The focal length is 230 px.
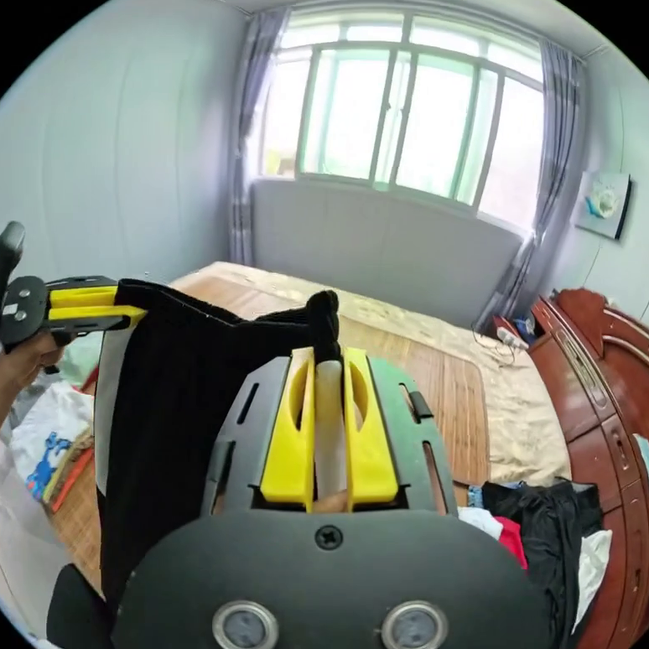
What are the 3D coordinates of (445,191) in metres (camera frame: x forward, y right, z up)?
(1.629, 0.967, 1.127)

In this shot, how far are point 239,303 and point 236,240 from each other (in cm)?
146.3

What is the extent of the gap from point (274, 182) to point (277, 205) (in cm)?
23.9

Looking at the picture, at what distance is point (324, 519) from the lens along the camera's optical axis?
42 mm

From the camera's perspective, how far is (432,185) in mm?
1655

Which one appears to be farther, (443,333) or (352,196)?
(352,196)

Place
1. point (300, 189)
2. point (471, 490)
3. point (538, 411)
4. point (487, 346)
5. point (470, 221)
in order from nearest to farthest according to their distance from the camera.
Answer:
point (471, 490), point (538, 411), point (487, 346), point (470, 221), point (300, 189)

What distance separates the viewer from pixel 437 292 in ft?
6.333

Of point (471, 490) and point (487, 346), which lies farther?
point (487, 346)

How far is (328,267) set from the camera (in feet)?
7.450

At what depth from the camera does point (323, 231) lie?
6.956 feet

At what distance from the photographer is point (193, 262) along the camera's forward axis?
2.148 meters

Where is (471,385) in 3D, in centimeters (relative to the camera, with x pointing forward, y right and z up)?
(93.7, 69.2, -26.5)

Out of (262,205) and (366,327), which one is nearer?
(366,327)

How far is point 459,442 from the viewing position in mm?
691

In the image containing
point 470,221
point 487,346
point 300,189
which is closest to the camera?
point 487,346

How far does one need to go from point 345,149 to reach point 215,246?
5.305 feet

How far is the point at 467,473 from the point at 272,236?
2.495 meters

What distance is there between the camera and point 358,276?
7.152ft

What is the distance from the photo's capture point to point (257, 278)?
1589 millimetres

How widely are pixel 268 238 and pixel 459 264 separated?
186.7 centimetres

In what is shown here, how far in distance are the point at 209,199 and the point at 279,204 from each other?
0.723 metres

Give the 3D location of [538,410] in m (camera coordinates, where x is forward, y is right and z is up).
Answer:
(0.762, 1.012, -0.362)
